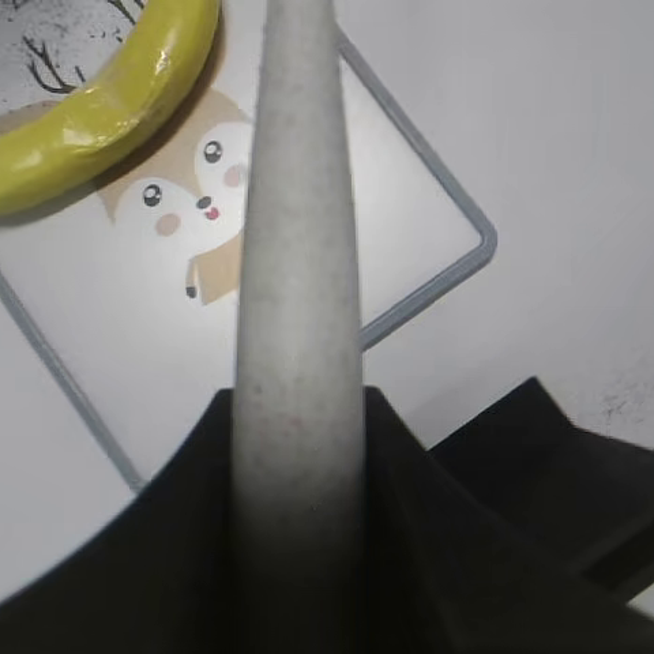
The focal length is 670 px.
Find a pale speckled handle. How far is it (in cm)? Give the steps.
Pixel: (299, 405)
Edge pixels: (240, 325), (359, 325)
Apparent span = 359 - 240 = 119 px
Physical span ≈ 1.7 cm
Depth = focal length * physical span / apparent span = 670 * 1.7 / 119 = 9.6 cm
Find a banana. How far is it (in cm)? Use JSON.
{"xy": [105, 119], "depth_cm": 32.1}
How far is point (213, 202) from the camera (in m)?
0.343
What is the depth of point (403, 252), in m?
0.334
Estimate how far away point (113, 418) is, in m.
0.342
